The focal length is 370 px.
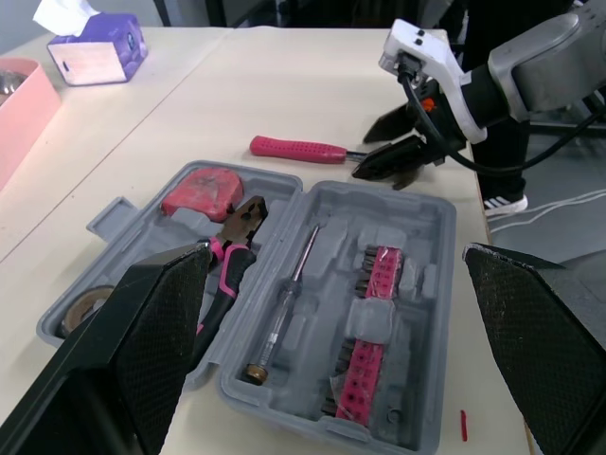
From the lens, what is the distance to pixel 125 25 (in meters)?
0.55

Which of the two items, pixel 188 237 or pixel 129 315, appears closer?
pixel 129 315

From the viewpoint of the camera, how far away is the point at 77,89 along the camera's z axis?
0.55m

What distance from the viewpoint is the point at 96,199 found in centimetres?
35.6

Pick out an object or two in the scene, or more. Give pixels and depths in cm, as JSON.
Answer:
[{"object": "thin screwdriver", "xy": [289, 300], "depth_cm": 25.1}]

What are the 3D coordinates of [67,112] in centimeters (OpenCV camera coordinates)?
(-31.3, -15.1, 49.5)

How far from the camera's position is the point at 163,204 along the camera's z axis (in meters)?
0.32

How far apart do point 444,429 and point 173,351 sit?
0.18 meters

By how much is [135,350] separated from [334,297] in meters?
0.20

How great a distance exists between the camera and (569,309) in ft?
0.21

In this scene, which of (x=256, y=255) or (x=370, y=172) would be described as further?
(x=370, y=172)

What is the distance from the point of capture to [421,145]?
324 mm

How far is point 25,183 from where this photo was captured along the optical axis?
1.261 feet

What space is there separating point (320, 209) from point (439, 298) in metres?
0.12

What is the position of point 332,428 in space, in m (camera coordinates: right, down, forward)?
(0.015, 0.100, 0.184)

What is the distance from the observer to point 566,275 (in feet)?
0.24

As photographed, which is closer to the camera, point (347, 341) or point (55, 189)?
point (347, 341)

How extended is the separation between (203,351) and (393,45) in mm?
254
